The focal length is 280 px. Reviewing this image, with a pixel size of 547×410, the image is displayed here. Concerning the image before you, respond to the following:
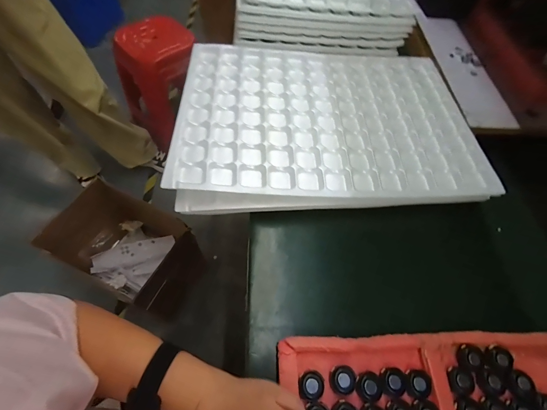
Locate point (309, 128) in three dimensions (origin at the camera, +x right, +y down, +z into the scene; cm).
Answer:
(6.2, -13.3, 48.1)

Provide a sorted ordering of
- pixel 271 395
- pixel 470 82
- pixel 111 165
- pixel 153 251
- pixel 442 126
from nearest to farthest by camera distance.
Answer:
1. pixel 271 395
2. pixel 442 126
3. pixel 470 82
4. pixel 153 251
5. pixel 111 165

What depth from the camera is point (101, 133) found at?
3.597 feet

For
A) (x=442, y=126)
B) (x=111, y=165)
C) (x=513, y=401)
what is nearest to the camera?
(x=513, y=401)

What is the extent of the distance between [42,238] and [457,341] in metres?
0.990

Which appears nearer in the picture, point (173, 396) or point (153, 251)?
point (173, 396)

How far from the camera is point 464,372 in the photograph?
13.56 inches

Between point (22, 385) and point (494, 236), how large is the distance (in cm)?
62.6

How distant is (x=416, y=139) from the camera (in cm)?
48.8

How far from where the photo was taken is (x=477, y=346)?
356 millimetres

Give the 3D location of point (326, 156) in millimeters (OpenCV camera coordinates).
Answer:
(88, -80, 458)

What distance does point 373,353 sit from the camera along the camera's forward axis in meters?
0.348

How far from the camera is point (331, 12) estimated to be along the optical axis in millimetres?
540

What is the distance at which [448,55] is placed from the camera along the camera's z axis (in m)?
0.602

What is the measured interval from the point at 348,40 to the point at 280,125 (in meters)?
0.280

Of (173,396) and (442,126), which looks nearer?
(173,396)

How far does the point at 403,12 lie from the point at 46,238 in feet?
3.460

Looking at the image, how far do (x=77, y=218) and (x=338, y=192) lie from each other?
0.820 m

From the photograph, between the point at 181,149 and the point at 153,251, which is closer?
the point at 181,149

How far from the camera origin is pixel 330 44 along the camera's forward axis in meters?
0.591

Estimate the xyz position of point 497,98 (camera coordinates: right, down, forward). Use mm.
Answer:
(438, -209, 542)

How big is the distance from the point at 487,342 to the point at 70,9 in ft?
7.213

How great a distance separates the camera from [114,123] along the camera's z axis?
3.571 feet
